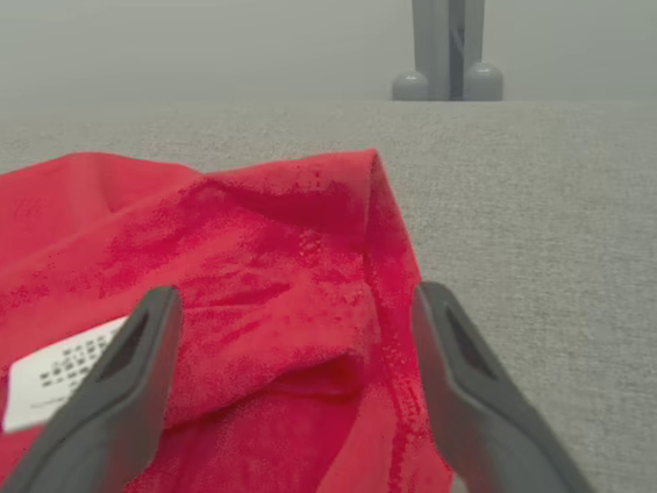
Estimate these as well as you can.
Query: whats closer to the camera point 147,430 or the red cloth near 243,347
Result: point 147,430
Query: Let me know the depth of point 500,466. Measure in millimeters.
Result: approximately 72 millimeters
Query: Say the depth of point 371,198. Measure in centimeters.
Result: approximately 14.6 centimeters
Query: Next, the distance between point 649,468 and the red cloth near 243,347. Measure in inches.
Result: approximately 4.3 inches
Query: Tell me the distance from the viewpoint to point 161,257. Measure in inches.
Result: approximately 5.6 inches
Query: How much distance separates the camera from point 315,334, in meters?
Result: approximately 0.130 meters
